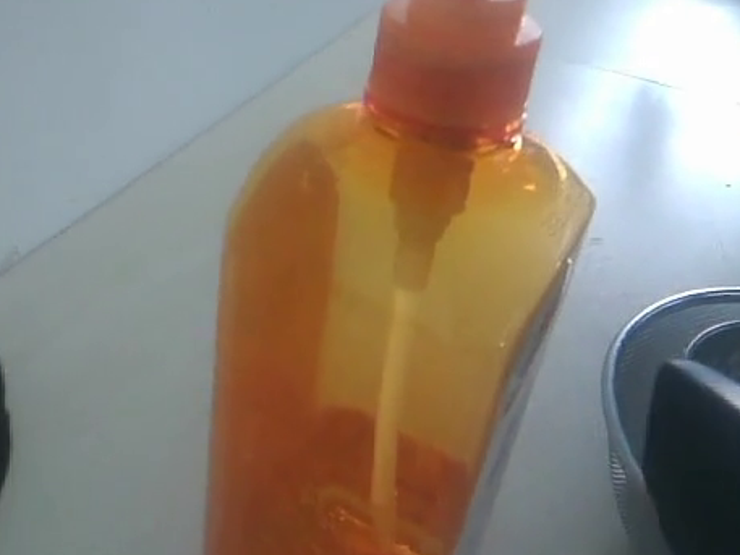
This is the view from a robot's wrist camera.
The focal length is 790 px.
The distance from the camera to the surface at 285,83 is 27.2 inches.
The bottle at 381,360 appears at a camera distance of 7.0 inches.
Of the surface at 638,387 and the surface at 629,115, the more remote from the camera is the surface at 629,115.
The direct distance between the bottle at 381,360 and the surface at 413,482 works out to 1.6 inches.
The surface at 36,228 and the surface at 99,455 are 6.4 inches apart.
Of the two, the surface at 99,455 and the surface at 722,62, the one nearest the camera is the surface at 99,455.
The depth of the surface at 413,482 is 7.9 inches.
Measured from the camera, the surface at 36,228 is 17.9 inches away.
